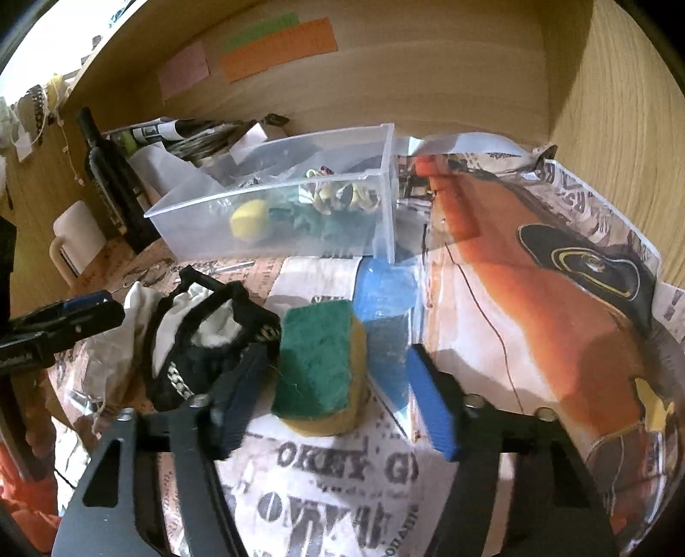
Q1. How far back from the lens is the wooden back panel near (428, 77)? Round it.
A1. 28 centimetres

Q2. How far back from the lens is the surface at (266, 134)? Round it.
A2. 34 centimetres

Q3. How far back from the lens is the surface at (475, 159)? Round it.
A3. 34 centimetres

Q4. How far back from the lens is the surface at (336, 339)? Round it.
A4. 12 centimetres

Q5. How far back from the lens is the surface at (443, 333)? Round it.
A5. 14 centimetres

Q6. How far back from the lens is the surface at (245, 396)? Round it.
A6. 8 centimetres

